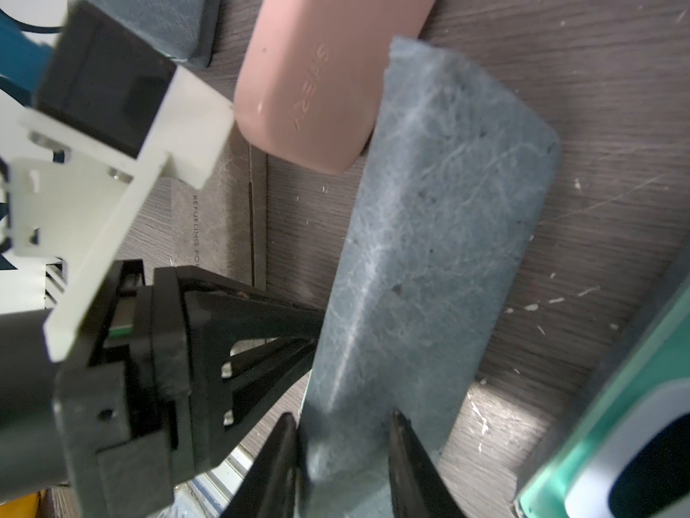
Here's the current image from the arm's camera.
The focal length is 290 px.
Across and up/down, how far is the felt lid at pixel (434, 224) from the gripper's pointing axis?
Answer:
Right by 2.1 cm, up by 6.2 cm.
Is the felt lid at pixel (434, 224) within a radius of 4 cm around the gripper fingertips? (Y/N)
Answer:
N.
